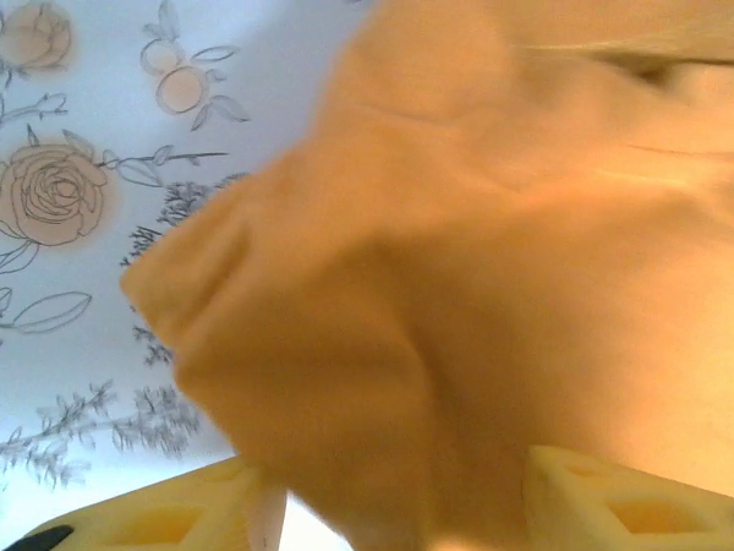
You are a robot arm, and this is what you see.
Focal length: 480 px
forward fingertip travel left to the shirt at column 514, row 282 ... 0.042 metres
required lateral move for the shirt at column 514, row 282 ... right
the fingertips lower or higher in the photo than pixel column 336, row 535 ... higher
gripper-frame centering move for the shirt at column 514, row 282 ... 0.029 metres to the right; 0.021 metres up
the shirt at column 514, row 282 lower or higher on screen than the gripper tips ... higher
